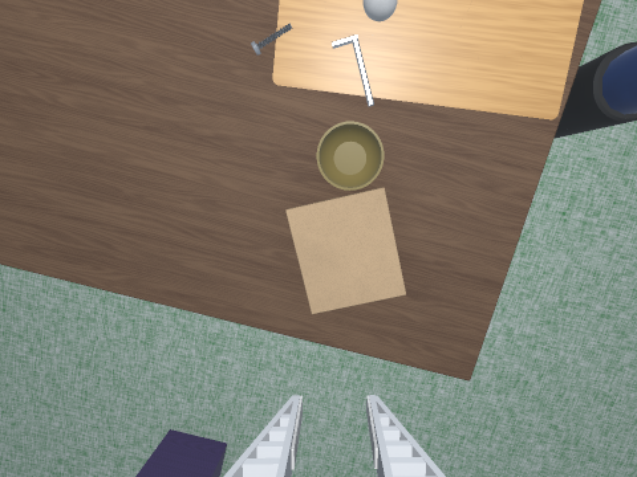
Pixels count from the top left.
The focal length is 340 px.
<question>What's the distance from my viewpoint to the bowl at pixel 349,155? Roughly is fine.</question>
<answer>44 cm</answer>
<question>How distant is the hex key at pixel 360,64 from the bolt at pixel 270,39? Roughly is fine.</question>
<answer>11 cm</answer>
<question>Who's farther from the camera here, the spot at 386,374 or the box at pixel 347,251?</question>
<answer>The spot at 386,374</answer>
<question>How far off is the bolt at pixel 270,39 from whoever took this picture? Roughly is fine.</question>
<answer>42 cm</answer>
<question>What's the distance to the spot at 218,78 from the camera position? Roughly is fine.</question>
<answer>44 cm</answer>
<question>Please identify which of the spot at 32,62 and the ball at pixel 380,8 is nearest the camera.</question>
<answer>The ball at pixel 380,8</answer>
